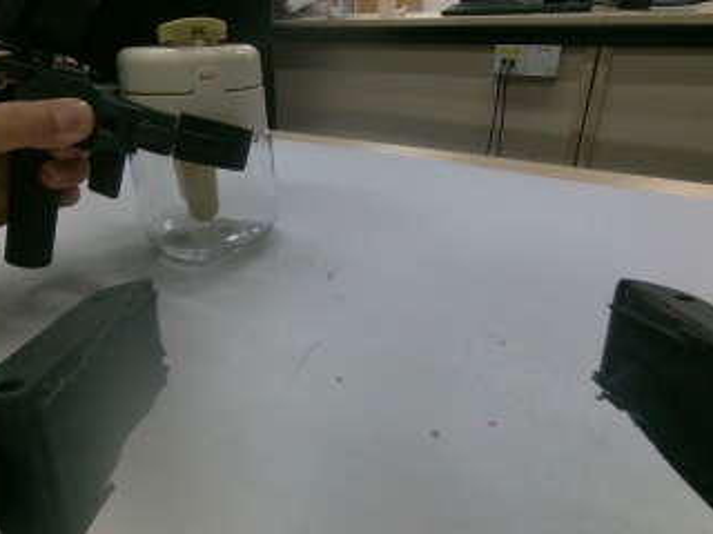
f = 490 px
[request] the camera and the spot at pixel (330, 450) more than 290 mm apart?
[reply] no
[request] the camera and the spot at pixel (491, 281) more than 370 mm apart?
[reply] no
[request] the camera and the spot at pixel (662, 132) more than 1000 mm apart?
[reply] yes
